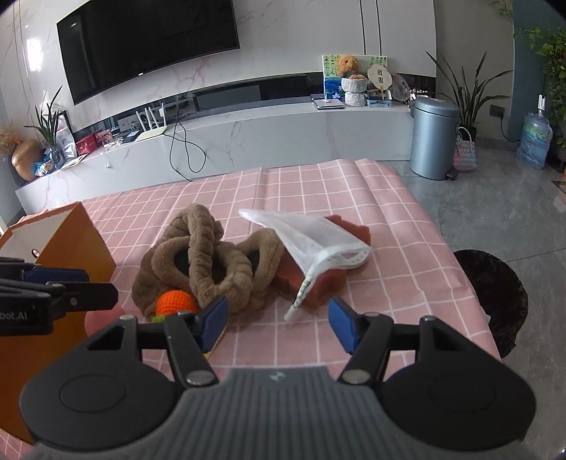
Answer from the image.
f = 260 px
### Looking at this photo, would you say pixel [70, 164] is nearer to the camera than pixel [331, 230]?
No.

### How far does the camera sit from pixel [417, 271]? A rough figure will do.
27cm.

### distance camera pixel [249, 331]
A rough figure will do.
24cm.

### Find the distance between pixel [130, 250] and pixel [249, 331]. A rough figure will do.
25cm.

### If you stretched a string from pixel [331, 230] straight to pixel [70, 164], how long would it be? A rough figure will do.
196cm.

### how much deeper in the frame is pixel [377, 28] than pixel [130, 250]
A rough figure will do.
70cm.

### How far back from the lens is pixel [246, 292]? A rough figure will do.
23cm.

